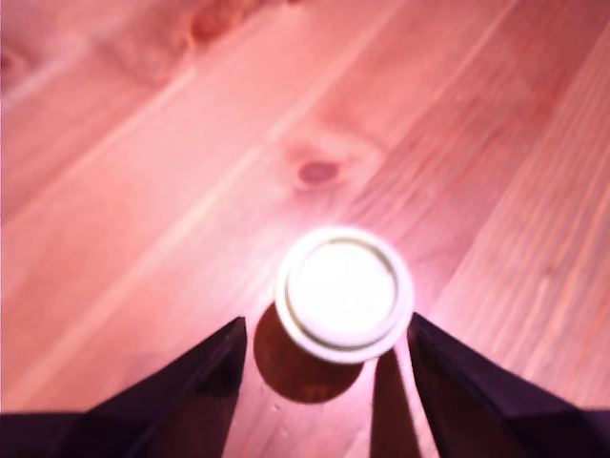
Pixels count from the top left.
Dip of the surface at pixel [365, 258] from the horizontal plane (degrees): 2
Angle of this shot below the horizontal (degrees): 65
